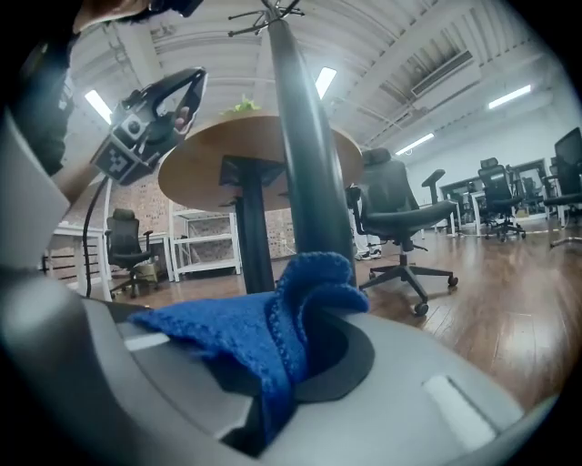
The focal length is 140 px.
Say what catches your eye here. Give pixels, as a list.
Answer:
- cloth (273, 333)

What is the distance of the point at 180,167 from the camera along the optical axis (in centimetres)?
33.0

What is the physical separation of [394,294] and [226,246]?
2.591 m

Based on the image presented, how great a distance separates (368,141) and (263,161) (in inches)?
173.00

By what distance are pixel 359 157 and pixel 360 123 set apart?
11.676ft

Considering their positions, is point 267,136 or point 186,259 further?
point 186,259

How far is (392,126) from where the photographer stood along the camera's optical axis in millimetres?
2550

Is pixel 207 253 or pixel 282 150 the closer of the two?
pixel 282 150

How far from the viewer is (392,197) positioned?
1.002m

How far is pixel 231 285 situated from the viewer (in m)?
1.467

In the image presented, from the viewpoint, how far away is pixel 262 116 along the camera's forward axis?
0.242m

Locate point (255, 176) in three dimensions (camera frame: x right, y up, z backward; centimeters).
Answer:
(-15.1, 21.1, -51.2)

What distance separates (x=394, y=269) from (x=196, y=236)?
296.7cm

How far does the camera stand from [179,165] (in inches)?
12.63

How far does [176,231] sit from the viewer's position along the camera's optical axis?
216.4cm

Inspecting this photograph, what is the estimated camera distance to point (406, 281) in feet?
2.894

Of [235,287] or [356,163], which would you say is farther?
[235,287]

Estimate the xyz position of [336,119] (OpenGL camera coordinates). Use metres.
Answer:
(0.921, 2.375, -2.434)
